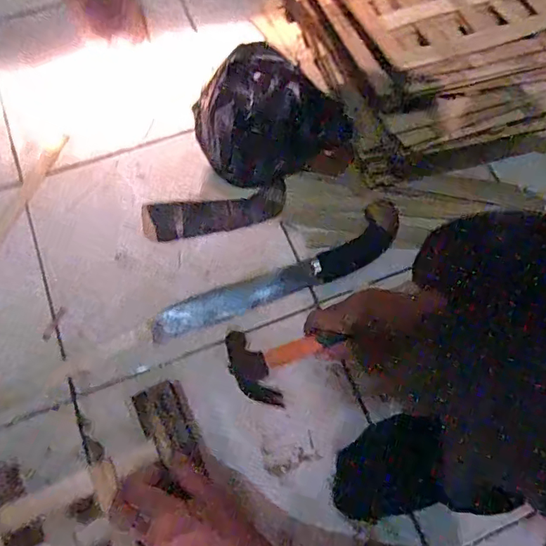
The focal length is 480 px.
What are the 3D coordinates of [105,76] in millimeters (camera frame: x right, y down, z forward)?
(-244, -287, 704)

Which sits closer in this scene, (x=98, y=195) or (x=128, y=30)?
(x=98, y=195)

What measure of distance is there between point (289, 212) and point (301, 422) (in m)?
0.258

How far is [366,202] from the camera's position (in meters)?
0.611

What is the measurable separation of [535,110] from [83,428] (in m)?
0.633

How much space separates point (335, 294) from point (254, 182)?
0.589 ft

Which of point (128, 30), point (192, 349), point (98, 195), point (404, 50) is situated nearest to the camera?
point (404, 50)

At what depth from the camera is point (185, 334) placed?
56.5 cm

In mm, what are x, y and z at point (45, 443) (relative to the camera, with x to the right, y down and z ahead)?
(-245, 184, 519)

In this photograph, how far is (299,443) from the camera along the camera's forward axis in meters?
0.521

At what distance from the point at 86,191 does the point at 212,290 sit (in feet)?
0.696

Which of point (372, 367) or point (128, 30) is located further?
point (128, 30)

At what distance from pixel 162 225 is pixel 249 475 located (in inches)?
11.91

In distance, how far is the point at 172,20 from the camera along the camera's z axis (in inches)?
28.80

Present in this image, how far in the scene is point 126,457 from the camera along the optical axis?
1.541 ft

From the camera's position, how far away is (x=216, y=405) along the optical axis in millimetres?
523

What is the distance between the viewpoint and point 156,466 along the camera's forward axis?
45.2 cm

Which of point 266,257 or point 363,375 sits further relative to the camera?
point 266,257

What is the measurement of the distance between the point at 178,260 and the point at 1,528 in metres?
0.319

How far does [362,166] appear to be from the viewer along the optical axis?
59.9 cm

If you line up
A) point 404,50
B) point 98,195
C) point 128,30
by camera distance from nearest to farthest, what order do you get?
point 404,50 < point 98,195 < point 128,30

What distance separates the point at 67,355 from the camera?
549 millimetres

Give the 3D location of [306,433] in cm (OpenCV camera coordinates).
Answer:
(3.7, 17.7, 52.4)
